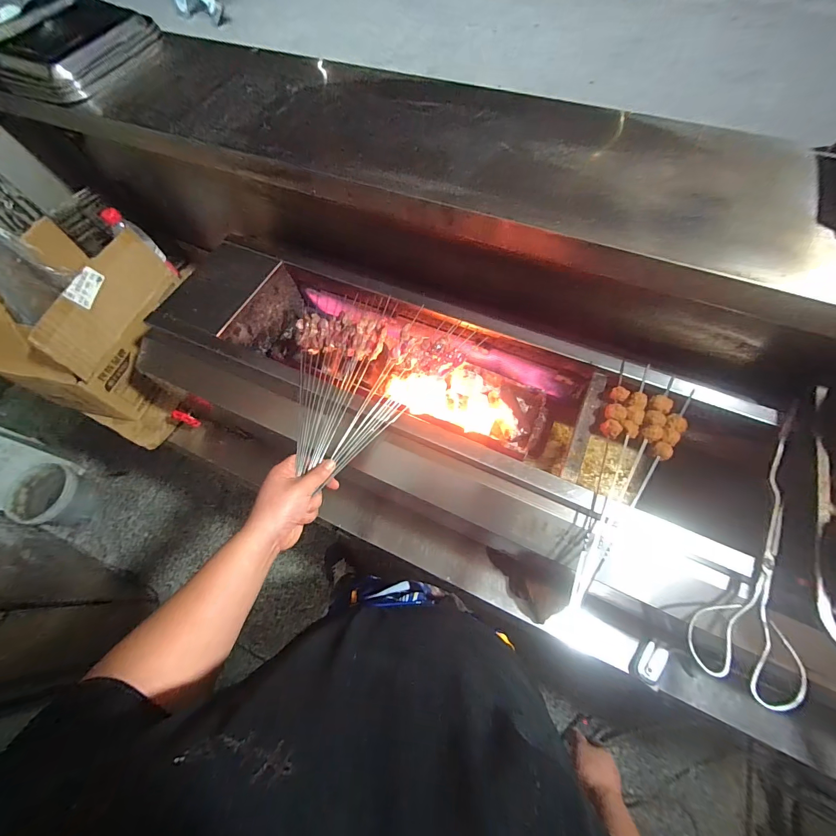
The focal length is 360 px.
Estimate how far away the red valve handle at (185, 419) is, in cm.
72.9
